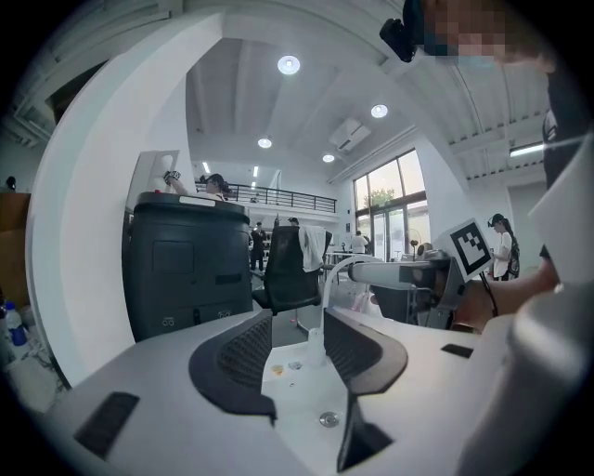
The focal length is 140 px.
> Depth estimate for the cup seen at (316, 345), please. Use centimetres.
Around 34.7 cm.
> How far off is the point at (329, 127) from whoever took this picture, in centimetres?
Around 431.9 cm.
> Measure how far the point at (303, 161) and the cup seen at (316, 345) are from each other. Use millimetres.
Around 6967 mm.
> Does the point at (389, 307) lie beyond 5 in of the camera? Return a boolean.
True
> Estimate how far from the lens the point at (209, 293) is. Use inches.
Around 19.2 in.
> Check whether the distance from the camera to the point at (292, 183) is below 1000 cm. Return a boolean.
True
